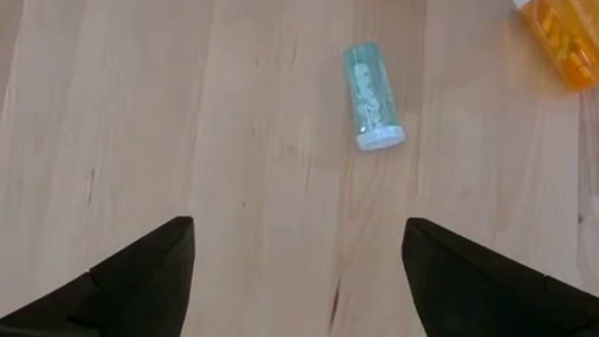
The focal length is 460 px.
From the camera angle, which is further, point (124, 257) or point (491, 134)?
point (491, 134)

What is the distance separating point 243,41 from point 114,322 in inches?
10.40

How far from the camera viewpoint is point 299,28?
0.305 m

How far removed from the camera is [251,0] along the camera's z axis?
309 mm

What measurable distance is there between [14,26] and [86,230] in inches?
6.25

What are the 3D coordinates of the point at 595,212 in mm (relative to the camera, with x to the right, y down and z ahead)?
(173, 26, 285)

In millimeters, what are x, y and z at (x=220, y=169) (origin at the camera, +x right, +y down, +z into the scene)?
(-51, 1, 290)

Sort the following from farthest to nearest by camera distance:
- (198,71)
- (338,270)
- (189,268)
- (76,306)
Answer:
(198,71) → (338,270) → (189,268) → (76,306)

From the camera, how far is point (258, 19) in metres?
0.307

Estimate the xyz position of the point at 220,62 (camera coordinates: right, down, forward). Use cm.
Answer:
(-5.3, -7.1, 30.2)

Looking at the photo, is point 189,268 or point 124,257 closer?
point 124,257

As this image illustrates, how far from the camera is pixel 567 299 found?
0.071 meters

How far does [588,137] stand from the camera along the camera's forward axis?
292 millimetres

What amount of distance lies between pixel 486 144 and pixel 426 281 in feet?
0.718

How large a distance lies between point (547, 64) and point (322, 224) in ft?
0.570

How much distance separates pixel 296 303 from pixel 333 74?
14.7cm

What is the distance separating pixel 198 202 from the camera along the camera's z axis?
287mm

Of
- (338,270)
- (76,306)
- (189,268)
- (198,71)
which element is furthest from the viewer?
(198,71)

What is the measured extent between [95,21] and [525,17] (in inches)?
11.15

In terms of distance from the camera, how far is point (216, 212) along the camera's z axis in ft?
0.937

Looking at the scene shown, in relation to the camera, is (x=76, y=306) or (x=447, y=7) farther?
(x=447, y=7)

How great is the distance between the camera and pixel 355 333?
27.4cm

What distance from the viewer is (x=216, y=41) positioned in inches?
11.97
